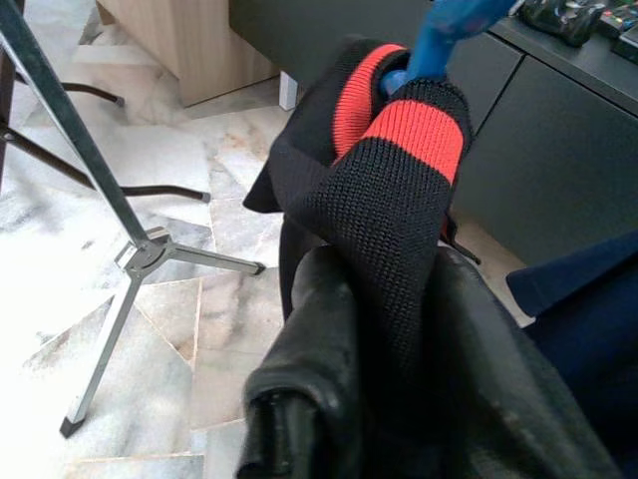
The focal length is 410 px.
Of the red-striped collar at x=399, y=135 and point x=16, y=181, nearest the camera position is the red-striped collar at x=399, y=135.
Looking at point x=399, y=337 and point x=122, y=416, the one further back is point x=122, y=416.
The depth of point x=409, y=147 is 7.5 cm.
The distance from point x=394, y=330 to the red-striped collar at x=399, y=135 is 3.7 cm.
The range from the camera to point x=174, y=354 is 78.9 cm.
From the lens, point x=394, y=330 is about 6.4 cm away.
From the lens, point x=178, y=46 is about 108.6 cm away.
